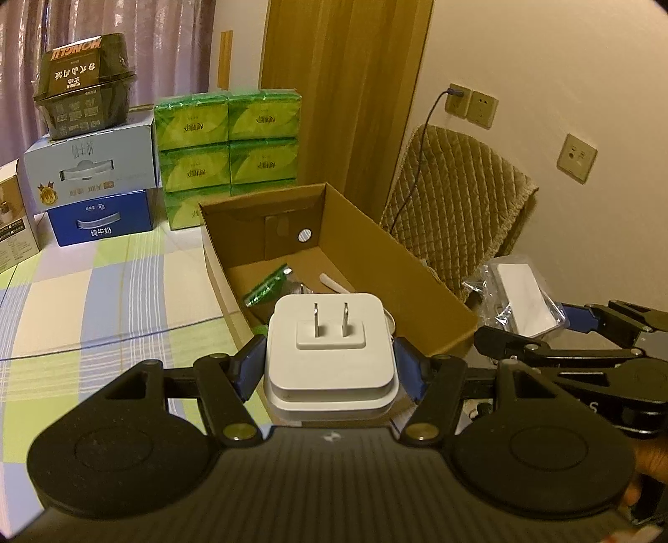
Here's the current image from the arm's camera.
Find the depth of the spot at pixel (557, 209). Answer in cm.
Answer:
59.0 cm
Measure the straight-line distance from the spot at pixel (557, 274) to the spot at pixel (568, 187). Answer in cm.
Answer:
20.4 cm
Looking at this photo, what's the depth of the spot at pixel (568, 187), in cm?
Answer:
55.2 cm
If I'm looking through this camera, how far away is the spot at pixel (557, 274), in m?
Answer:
0.624 m
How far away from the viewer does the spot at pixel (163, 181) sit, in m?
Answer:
0.457 m
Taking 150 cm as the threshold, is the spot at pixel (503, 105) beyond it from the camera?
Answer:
no
